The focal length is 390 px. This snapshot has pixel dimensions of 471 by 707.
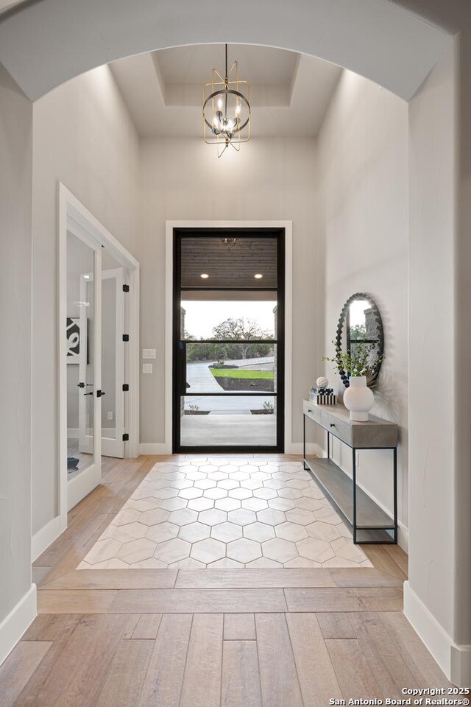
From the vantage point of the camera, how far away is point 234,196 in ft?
14.6

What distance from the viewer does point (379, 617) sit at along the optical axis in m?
1.66

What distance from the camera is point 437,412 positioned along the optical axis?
1428 mm

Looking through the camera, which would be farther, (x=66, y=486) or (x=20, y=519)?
(x=66, y=486)

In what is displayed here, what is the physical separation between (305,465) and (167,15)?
136 inches

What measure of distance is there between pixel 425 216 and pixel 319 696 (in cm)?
174

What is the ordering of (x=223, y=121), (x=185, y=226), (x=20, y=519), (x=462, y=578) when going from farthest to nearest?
(x=185, y=226) > (x=223, y=121) > (x=20, y=519) > (x=462, y=578)

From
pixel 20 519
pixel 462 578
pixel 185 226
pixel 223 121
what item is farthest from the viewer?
pixel 185 226

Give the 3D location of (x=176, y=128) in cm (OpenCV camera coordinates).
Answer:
(-67, -253, 435)

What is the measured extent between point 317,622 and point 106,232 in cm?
306

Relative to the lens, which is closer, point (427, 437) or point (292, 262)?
point (427, 437)

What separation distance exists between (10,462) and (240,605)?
1.17 meters

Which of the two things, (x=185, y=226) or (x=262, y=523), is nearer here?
(x=262, y=523)

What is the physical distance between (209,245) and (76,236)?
6.40ft

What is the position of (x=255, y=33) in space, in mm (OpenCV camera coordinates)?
(78, -1277, 1546)

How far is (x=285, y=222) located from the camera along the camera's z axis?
14.6 feet

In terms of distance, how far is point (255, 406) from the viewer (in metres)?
4.62

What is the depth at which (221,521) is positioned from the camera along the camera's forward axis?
8.58 ft

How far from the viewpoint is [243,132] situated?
14.4 ft

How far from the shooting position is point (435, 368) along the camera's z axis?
1.44 m

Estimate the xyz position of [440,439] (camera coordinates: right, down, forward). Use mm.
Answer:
(745, 311, 1406)

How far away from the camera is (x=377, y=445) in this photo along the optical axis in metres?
2.35

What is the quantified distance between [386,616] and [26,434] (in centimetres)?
172
